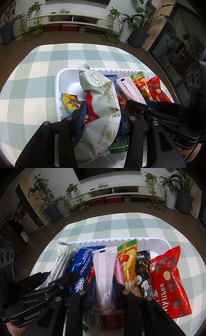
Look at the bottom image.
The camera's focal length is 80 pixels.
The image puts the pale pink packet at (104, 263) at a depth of 12 centimeters.
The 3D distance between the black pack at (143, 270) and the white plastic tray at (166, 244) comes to 9 centimeters.
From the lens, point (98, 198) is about 145 centimeters away.
